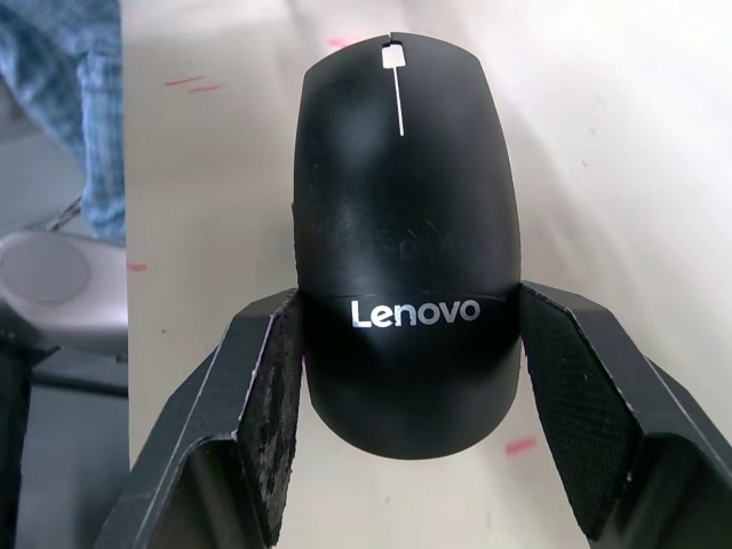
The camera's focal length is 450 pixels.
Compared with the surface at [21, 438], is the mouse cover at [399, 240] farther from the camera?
no
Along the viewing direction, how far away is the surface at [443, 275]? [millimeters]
That's 91 millimeters.
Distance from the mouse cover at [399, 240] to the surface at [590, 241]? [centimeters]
I get 13.8 centimeters.
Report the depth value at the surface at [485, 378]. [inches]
Close to 3.6 inches.
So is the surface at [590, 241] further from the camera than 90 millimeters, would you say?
yes
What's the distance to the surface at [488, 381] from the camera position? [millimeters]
Depth: 93 millimeters.
